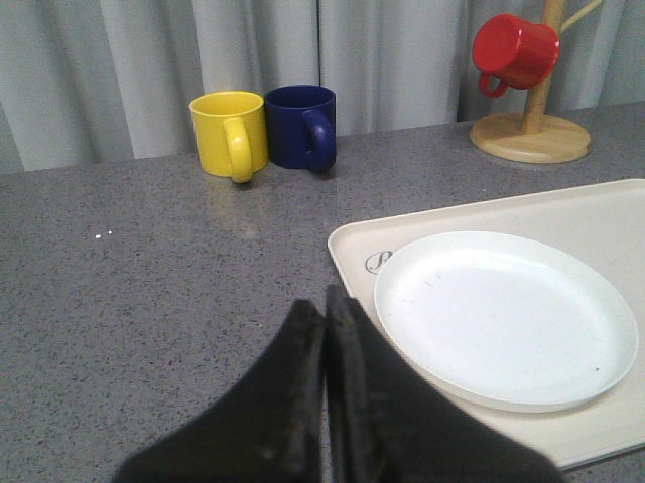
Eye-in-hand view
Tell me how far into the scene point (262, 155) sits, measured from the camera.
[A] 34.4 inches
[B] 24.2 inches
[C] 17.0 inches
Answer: [B]
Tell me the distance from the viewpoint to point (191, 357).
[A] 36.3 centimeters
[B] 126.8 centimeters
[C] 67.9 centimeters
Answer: [A]
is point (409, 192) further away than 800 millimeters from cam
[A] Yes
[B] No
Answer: [B]
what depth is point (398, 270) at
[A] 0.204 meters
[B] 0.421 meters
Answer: [B]
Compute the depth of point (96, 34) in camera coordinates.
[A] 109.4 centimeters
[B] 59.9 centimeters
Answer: [B]
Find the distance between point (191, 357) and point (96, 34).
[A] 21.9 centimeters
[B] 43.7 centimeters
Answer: [B]
